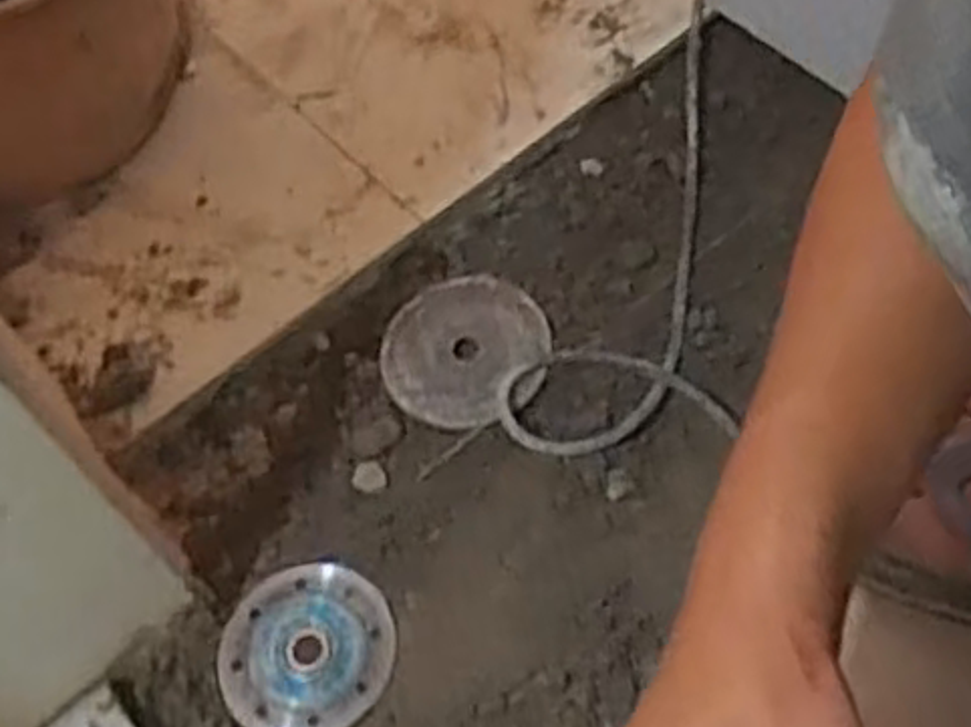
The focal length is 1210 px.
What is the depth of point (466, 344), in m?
0.72
